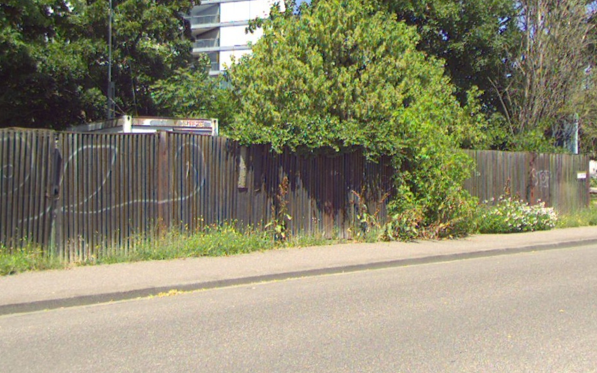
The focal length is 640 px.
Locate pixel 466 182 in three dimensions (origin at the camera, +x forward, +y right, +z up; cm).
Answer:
(1703, 431, 11)

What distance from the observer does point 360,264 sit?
10.6 meters

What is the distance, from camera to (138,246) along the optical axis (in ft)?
33.9

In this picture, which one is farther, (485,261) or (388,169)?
(388,169)

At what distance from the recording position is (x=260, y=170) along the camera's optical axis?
40.6ft

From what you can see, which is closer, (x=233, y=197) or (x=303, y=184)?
(x=233, y=197)

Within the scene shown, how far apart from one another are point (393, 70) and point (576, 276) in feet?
29.8

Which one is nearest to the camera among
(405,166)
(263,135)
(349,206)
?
(263,135)

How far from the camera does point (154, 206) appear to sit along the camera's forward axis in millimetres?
10852

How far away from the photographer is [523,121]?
69.6ft

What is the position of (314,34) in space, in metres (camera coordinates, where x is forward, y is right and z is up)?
(17.23, 0.42, 3.96)

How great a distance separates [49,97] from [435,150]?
19.1 meters

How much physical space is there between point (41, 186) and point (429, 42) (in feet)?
49.8

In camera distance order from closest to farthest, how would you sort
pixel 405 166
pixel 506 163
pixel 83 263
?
pixel 83 263 → pixel 405 166 → pixel 506 163

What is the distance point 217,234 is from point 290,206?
2160 mm

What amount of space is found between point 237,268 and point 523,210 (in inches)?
415

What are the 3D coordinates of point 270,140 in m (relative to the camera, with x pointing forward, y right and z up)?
(11.96, -0.54, 0.84)

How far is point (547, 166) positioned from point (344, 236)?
29.5 feet

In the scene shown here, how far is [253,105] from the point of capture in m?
17.4

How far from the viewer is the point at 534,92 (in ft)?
67.8

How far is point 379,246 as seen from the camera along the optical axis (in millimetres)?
12024

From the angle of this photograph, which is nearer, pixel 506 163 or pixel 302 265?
pixel 302 265

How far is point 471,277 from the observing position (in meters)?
9.33
